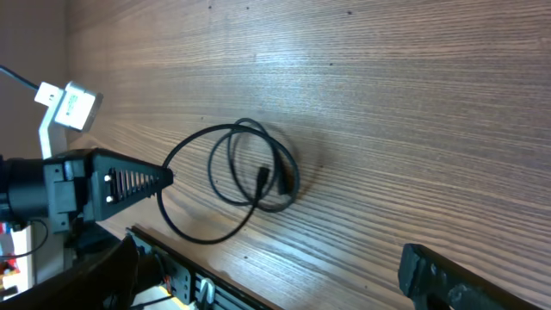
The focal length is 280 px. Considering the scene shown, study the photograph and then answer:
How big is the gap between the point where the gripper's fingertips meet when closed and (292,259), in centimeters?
30.8

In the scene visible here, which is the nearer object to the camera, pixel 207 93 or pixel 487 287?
pixel 487 287

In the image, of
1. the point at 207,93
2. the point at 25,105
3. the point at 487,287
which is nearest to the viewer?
the point at 487,287

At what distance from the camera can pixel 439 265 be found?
0.077 metres

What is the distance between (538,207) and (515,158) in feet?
0.142

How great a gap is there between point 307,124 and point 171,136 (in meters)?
0.294

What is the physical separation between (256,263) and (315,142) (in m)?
0.208

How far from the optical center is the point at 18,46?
0.729 m

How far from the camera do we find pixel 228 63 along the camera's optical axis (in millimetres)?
429

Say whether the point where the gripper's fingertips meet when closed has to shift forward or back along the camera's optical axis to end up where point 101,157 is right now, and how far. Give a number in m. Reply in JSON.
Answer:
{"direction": "forward", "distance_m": 0.165}

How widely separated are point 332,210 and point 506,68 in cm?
21.7

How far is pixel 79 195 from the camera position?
0.247 m

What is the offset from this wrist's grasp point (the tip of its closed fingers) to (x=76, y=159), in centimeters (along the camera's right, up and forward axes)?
(-17.1, 3.0, 14.6)

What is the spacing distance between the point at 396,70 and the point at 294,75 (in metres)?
0.124

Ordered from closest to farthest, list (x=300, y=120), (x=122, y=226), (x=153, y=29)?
(x=300, y=120), (x=153, y=29), (x=122, y=226)

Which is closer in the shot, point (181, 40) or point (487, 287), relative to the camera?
point (487, 287)

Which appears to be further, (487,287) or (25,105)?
(25,105)

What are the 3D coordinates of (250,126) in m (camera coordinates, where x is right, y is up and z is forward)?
(-0.032, 0.041, 0.410)

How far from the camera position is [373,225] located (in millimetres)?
313

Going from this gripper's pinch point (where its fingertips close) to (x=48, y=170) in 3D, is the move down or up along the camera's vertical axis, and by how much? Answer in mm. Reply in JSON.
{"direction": "up", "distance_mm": 22}

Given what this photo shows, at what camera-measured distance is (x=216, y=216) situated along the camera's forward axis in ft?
1.537

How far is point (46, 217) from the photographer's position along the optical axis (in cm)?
25.2

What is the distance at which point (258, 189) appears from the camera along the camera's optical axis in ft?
1.332

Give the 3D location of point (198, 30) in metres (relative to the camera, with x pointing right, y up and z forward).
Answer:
(-0.124, 0.207, 0.465)

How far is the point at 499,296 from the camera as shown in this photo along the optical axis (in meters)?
0.061

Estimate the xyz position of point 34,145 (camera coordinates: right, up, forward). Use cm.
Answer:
(-67.8, 2.7, 78.4)

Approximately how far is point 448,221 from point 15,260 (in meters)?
2.343
